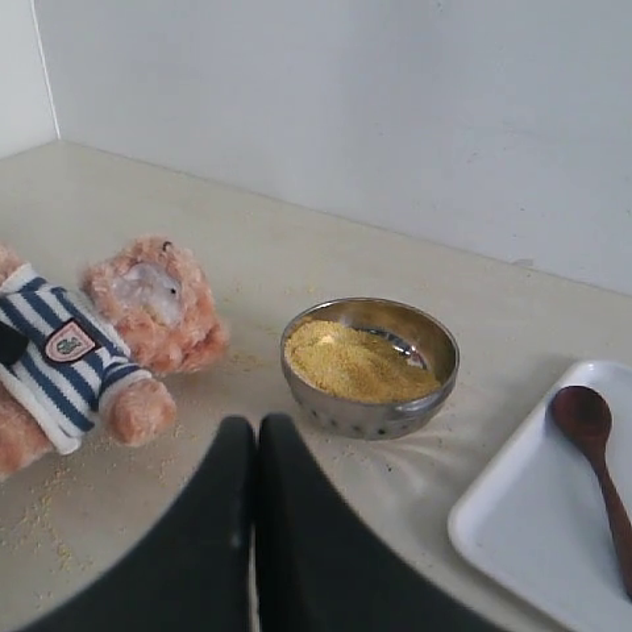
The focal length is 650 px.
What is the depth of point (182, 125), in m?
0.960
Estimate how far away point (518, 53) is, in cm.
63.3
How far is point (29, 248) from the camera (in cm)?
81.5
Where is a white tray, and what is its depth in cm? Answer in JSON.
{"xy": [531, 526], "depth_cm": 44.4}
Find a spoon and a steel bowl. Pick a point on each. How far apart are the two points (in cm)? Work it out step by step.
Spoon: pixel (581, 414), depth ≈ 51.3 cm
Steel bowl: pixel (416, 335), depth ≈ 54.3 cm
Gap in the image plane ≈ 13.5 cm
Depth gap = 54.3 − 51.3 = 3.0 cm
Distance = √(gap in the image plane² + depth gap²) = √(13.5² + 3.0²) = 13.8 cm
